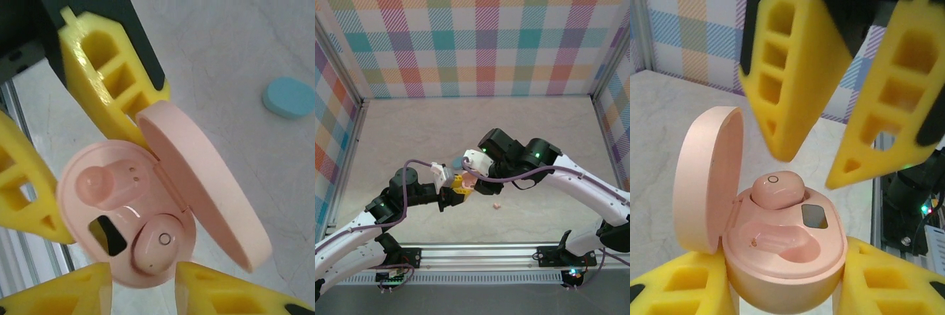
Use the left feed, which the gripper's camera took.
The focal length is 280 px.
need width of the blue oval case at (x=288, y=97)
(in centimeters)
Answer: 6.1 cm
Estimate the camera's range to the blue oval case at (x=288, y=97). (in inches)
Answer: 13.1 in
